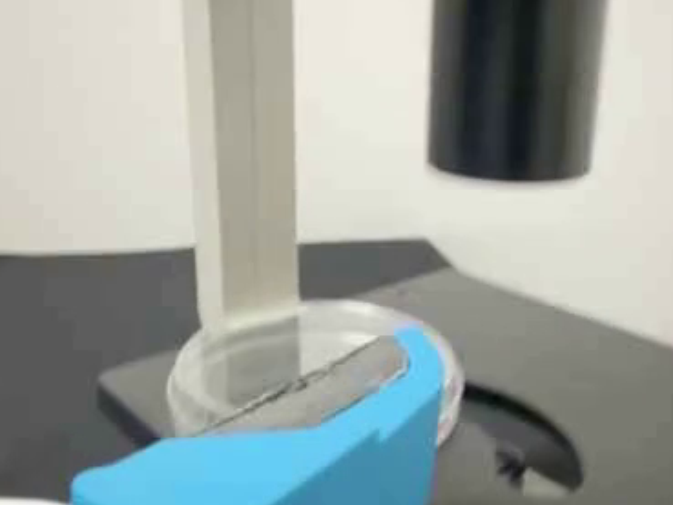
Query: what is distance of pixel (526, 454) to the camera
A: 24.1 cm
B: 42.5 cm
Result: A: 24.1 cm
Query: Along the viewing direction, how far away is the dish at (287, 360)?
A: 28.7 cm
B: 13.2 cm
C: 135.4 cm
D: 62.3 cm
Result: A: 28.7 cm
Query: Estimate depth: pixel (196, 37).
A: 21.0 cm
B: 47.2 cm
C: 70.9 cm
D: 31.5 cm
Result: D: 31.5 cm
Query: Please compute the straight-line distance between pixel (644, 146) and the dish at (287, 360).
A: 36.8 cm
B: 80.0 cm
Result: B: 80.0 cm
